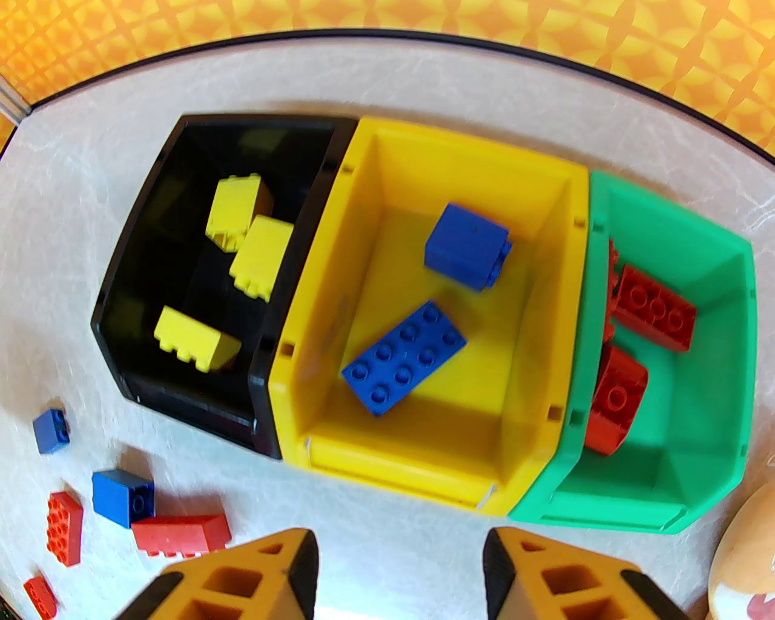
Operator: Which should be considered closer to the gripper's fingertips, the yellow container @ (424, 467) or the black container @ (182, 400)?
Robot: the yellow container
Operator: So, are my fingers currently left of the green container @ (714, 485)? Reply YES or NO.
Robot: YES
